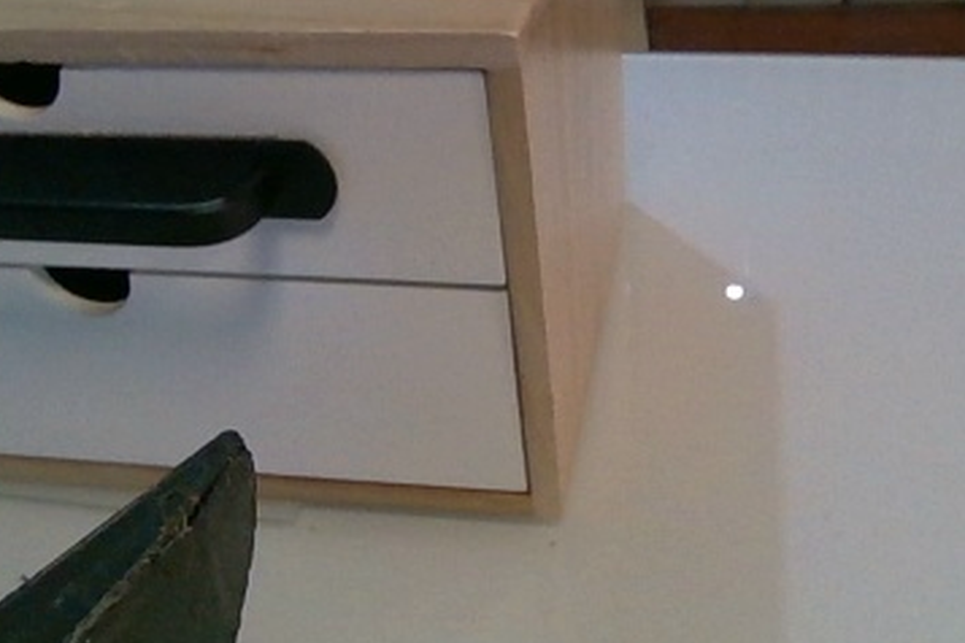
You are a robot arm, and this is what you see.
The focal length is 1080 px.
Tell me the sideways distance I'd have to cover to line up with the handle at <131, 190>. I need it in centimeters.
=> About 16.0 centimeters left.
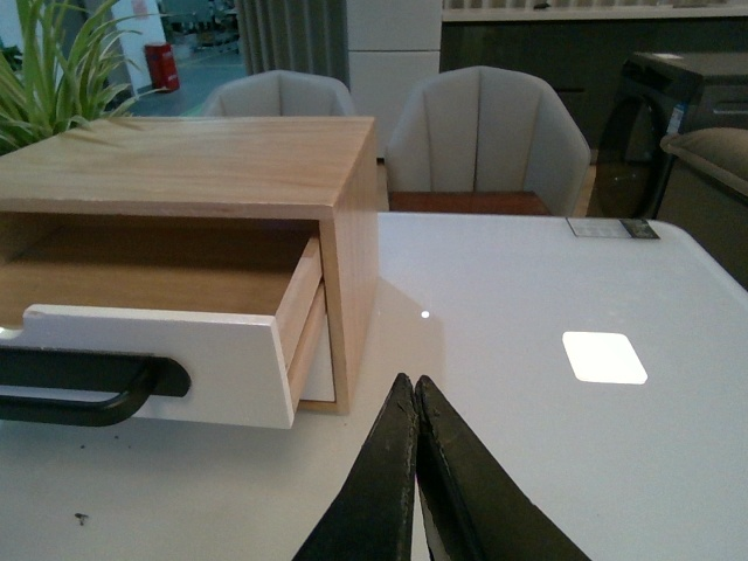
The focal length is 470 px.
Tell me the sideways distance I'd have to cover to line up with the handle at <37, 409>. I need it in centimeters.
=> About 18.3 centimeters left.
